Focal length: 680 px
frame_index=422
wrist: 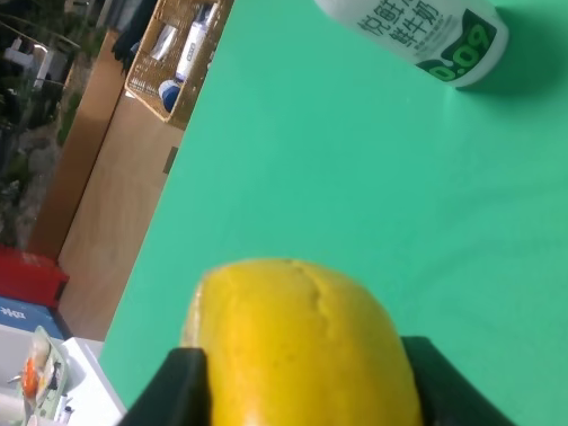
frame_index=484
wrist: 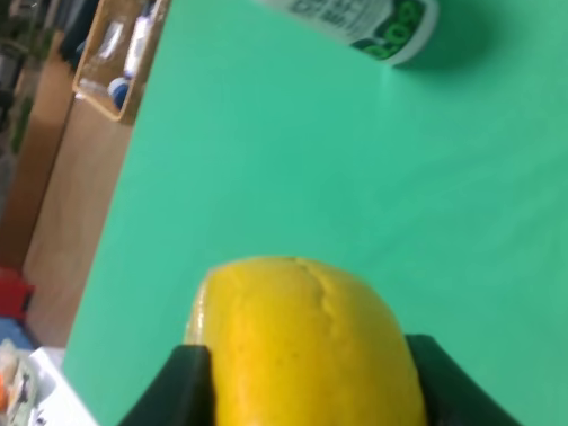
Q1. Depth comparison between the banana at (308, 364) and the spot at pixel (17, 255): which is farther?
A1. spot at pixel (17, 255)

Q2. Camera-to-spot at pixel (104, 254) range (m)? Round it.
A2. 0.74

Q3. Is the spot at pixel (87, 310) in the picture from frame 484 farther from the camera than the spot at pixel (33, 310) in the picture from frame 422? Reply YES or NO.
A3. NO.

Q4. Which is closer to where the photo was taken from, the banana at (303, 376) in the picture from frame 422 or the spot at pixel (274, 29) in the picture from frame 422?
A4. banana at (303, 376) in the picture from frame 422

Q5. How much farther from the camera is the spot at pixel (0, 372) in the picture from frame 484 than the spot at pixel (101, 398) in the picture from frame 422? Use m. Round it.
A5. 0.38

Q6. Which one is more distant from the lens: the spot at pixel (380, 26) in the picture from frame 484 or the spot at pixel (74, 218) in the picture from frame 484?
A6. spot at pixel (74, 218) in the picture from frame 484

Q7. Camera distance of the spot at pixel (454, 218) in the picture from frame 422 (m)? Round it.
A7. 0.40

